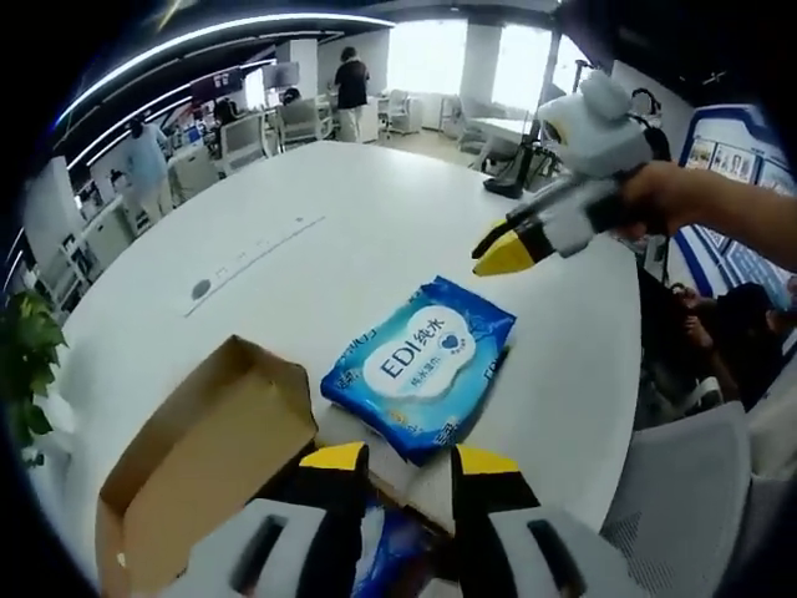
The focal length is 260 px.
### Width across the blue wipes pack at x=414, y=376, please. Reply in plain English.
Approximately 11.3 centimetres.

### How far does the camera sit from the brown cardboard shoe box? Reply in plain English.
Close to 17.2 centimetres.

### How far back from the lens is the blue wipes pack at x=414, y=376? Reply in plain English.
Close to 21.2 centimetres.

